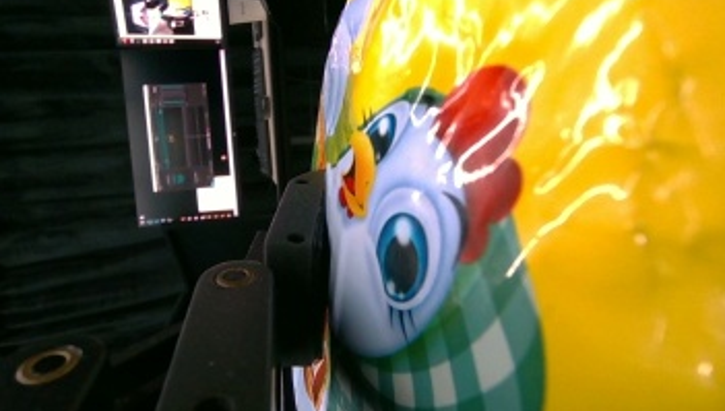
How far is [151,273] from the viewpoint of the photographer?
7.039 ft

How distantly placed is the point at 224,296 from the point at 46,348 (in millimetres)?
27

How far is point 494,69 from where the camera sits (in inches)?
2.38

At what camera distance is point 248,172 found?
5.958 ft

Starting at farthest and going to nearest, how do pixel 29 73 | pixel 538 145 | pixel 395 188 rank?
pixel 29 73 > pixel 395 188 > pixel 538 145

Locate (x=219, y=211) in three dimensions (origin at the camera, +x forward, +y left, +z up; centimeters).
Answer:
(170.0, 53.6, -2.4)

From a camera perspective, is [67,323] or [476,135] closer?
[476,135]

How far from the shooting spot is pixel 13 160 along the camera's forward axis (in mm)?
1907

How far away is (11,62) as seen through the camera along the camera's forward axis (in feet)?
6.122

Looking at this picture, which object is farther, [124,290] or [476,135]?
[124,290]

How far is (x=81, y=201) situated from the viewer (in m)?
2.007

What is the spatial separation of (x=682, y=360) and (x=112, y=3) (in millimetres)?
1902

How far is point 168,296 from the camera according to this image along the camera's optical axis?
217.9 cm

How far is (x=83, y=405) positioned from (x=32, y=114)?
2.328m

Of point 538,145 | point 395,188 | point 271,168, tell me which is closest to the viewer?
point 538,145

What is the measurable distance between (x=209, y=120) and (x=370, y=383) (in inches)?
68.10

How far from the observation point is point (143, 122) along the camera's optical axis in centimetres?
164.7

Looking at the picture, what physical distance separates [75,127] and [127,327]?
94.9 centimetres

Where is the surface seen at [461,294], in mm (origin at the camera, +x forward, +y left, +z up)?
(63, -14, -12)

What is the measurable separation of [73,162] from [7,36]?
552mm

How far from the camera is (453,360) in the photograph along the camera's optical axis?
64mm

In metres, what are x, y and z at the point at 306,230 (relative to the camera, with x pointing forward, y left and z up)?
(0.099, 0.012, -0.005)

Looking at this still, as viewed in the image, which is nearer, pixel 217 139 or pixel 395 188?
pixel 395 188
